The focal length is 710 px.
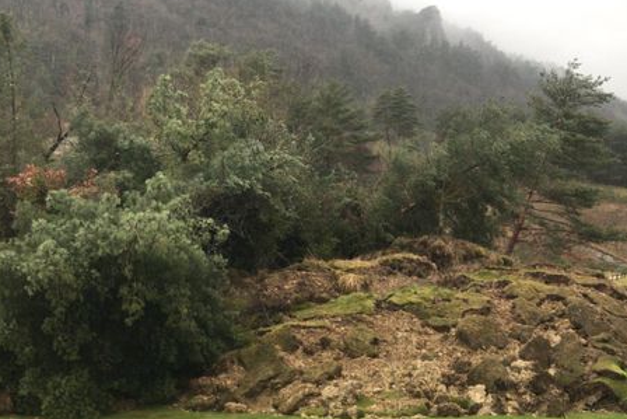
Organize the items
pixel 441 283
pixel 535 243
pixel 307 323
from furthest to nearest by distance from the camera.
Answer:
pixel 535 243 → pixel 441 283 → pixel 307 323

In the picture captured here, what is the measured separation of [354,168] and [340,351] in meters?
41.9

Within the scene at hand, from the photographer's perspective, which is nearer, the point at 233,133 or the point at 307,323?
the point at 307,323

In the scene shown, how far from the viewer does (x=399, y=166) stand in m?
32.2

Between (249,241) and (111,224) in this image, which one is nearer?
(111,224)

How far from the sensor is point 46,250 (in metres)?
15.9

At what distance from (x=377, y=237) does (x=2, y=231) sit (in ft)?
49.1

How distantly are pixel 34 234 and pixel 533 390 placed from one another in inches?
508

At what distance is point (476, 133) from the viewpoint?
1255 inches

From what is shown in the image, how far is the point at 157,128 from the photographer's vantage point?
91.9 ft

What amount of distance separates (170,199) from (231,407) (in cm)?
651

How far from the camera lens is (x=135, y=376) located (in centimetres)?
1820

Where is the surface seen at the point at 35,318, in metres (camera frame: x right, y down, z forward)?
(-6.71, 2.64, 17.10)

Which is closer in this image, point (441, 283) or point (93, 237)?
point (93, 237)

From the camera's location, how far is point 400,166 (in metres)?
32.1

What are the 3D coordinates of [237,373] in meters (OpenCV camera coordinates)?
(-2.03, 4.37, 18.82)

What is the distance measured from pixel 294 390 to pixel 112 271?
5.37 m

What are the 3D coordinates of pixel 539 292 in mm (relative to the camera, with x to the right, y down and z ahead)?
(7280, 2659, 22717)

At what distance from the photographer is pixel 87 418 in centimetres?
1654

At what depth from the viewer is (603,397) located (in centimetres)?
1773

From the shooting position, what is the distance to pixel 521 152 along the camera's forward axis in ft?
110

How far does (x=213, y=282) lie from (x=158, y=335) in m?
2.65

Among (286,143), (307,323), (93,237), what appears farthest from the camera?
(286,143)
